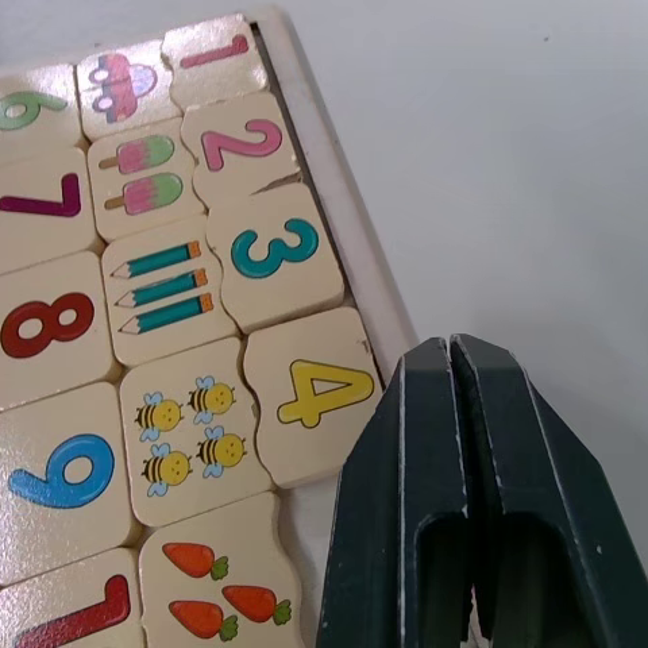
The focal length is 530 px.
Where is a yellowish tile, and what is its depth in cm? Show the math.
Pixel: (308, 367)
Edge pixels: (294, 321), (332, 472)
Span in the image = √((332 − 294)² + (472 − 321)²) = 156 px
Real span ≈ 3.5 cm
Depth = focal length × real span ÷ span in the image = 530 × 3.5 ÷ 156 = 11.9 cm
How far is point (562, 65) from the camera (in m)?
0.154
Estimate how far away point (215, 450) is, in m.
0.107
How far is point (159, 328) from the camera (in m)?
0.119
